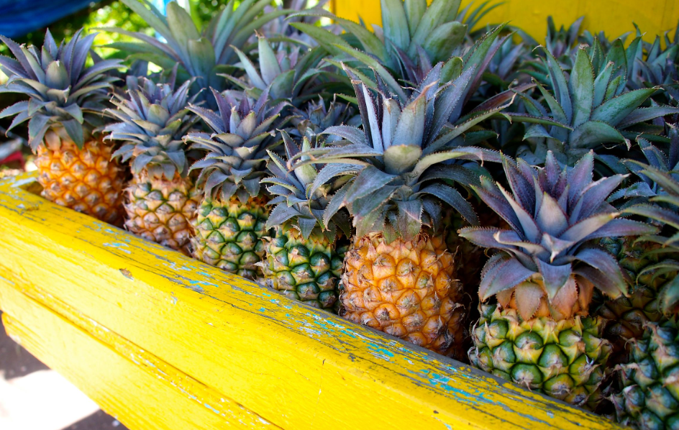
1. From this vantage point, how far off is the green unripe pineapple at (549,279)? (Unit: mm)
401 millimeters
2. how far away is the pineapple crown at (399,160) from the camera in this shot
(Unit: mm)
458 millimeters
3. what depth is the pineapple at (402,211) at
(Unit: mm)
478 millimeters
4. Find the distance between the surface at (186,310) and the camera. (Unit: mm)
559 millimeters
